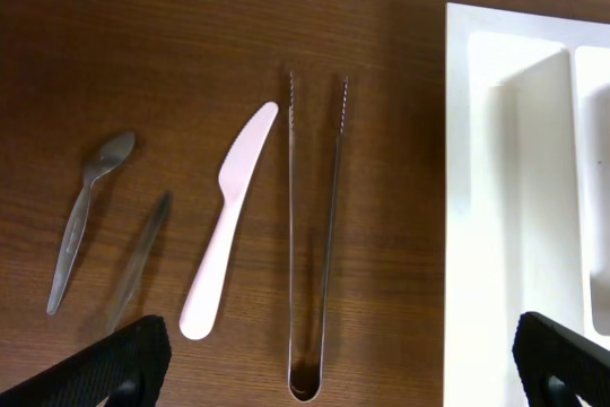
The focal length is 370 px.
Question: If I tell a helper to swap the white plastic knife at pixel 238,164 with the long metal knife at pixel 129,283, in which direction would they carry the white plastic knife at pixel 238,164 across the image, right or left?
Answer: left

Question: If the photo is flipped horizontally, on which side of the white plastic knife at pixel 238,164 would the long metal knife at pixel 129,283 appear: left or right?
Answer: right

